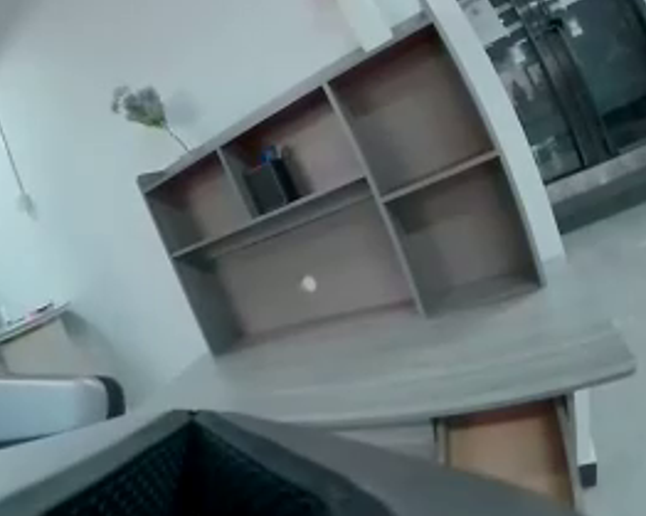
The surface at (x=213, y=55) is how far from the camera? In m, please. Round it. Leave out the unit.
0.57

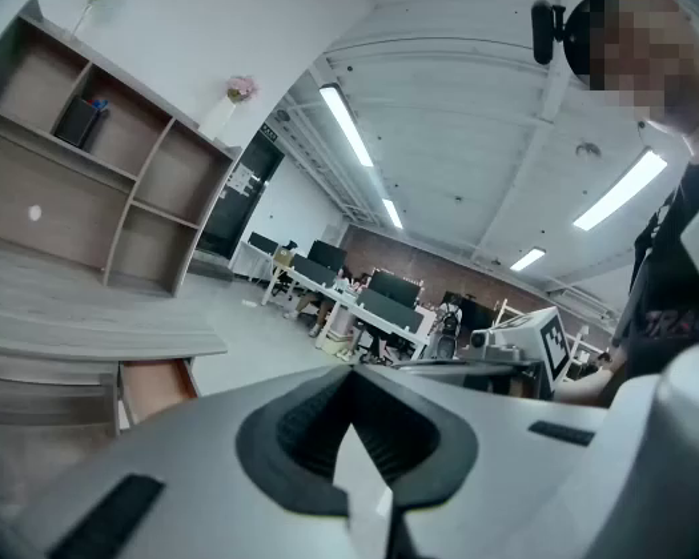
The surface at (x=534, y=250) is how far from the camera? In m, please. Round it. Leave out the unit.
1.55

